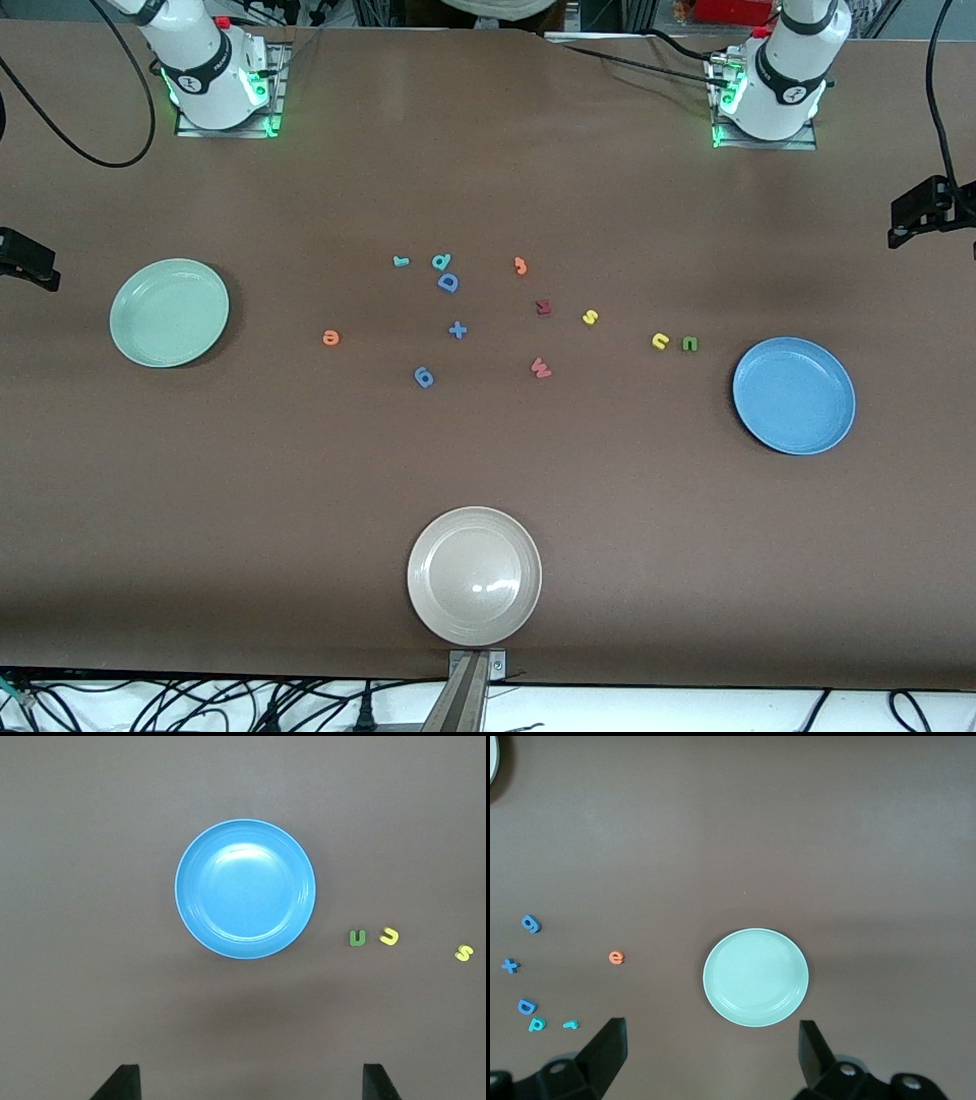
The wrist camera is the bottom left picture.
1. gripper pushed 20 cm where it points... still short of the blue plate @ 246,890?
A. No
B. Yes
B
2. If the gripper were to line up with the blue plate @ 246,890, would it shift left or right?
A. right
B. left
B
